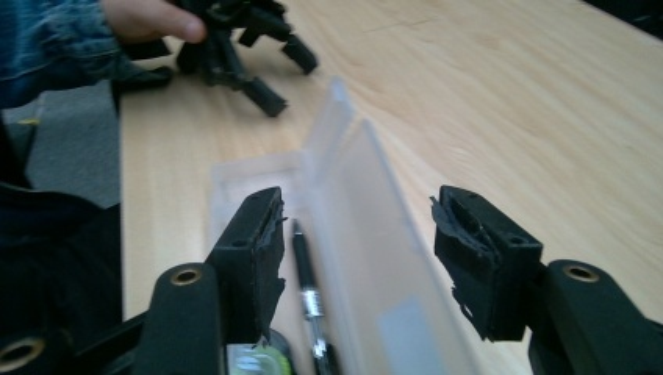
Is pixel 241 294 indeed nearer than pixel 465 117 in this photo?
Yes

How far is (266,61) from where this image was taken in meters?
0.39

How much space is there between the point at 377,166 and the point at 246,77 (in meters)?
0.14

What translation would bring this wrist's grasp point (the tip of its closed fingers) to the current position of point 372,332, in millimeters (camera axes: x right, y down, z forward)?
(16, 81, 92)

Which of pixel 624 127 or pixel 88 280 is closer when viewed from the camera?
pixel 88 280

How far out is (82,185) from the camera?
41.62 inches

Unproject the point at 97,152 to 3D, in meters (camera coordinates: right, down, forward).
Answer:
(-0.791, -0.118, 1.145)

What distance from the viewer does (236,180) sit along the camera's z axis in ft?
0.91

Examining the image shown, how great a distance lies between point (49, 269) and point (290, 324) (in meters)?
0.22

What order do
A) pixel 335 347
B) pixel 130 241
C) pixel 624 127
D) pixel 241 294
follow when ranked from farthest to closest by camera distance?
1. pixel 624 127
2. pixel 130 241
3. pixel 335 347
4. pixel 241 294

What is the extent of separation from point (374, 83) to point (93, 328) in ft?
1.05

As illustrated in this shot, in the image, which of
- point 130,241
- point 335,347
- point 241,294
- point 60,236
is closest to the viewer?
point 241,294

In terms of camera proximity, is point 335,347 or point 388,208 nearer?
point 335,347

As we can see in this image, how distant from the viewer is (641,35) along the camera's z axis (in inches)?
15.92

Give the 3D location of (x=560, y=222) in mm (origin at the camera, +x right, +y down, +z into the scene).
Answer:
(169, 26, 249)

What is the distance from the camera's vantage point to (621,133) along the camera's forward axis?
0.30 m

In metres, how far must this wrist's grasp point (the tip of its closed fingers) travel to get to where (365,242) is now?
0.13

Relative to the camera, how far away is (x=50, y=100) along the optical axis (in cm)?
133.3

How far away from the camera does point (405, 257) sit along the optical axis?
0.23m

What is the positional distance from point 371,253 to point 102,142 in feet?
4.14

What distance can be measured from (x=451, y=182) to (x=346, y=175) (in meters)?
0.09

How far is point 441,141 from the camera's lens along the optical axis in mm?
303

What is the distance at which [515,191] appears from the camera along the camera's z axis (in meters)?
0.27

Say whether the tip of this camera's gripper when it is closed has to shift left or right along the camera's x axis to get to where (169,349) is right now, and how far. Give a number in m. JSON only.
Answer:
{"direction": "left", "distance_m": 0.033}

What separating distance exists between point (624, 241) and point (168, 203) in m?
0.34

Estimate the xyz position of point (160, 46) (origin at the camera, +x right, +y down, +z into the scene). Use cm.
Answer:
(-17.1, -14.1, 33.8)

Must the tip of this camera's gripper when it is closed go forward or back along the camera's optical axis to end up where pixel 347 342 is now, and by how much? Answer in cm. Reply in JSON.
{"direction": "forward", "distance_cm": 8.8}
